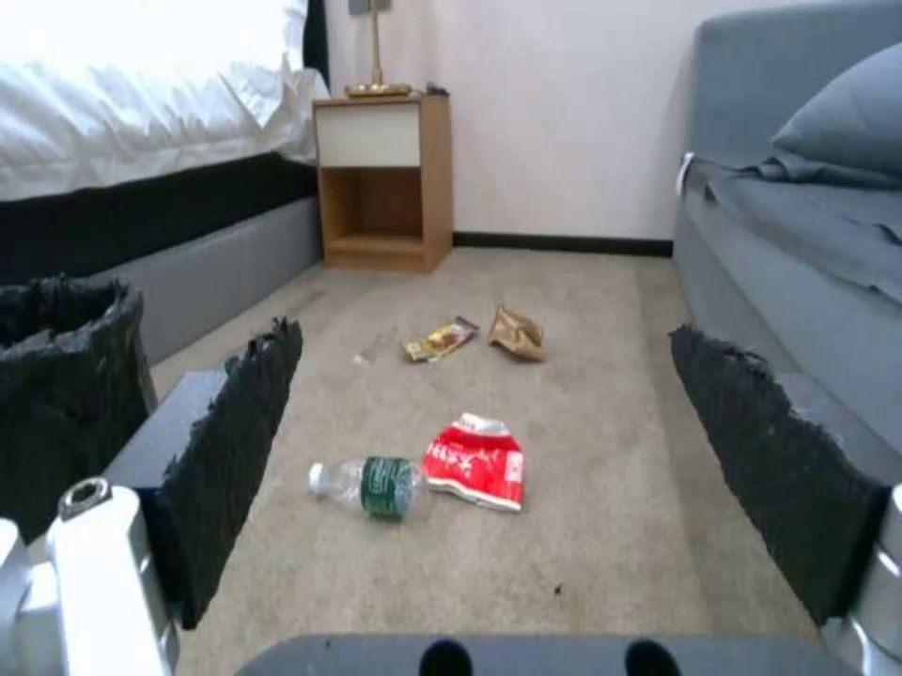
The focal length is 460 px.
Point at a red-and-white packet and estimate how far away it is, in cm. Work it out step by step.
Location: (474, 461)
Endpoints: (429, 447), (523, 472)
Size in the image = sqrt((523 - 429)**2 + (472 - 447)**2) = 97 px
Actual size ~ 15.0 cm
Distance from the camera = focal length * actual size / size in the image = 460 * 15.0 / 97 = 71.1 cm
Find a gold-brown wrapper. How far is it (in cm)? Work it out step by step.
Location: (515, 331)
Endpoints: (492, 322), (543, 345)
Size in the image = sqrt((543 - 492)**2 + (345 - 322)**2) = 56 px
Actual size ~ 13.6 cm
Distance from the camera = focal length * actual size / size in the image = 460 * 13.6 / 56 = 111.7 cm
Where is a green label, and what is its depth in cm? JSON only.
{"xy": [383, 472], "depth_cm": 63.7}
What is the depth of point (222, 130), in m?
1.20
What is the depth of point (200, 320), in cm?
118.3
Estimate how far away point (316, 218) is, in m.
1.70
